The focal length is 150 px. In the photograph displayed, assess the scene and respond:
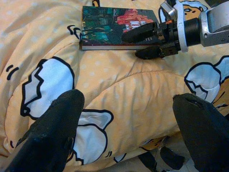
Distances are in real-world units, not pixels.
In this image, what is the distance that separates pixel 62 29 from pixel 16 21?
85 mm

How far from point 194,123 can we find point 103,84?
23.0 centimetres

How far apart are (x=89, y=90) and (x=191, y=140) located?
0.231 m

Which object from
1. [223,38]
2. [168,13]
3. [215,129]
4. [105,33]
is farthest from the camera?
[105,33]

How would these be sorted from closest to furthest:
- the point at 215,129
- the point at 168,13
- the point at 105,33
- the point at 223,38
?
the point at 215,129 < the point at 223,38 < the point at 168,13 < the point at 105,33

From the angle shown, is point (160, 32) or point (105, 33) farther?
point (105, 33)

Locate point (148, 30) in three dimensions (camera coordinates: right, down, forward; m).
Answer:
(0.062, -0.107, 0.276)

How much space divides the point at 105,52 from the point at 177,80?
0.181 metres

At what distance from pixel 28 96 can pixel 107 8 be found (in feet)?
0.986

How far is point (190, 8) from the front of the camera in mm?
454

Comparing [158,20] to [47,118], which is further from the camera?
[158,20]

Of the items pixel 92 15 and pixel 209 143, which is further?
pixel 92 15

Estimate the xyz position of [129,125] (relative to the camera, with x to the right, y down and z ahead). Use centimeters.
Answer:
(2.9, 8.8, 33.3)

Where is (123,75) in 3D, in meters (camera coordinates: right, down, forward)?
(0.016, -0.025, 0.313)

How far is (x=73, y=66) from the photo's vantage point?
285mm

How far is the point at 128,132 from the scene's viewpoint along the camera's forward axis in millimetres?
344

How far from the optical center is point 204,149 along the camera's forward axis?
0.072 meters

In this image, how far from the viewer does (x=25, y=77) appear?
255 millimetres

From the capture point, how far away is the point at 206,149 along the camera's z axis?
0.070 meters

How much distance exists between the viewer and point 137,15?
1.308 ft

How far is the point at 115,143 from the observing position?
34.6 cm

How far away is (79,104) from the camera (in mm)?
96

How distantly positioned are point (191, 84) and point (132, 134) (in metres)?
0.188
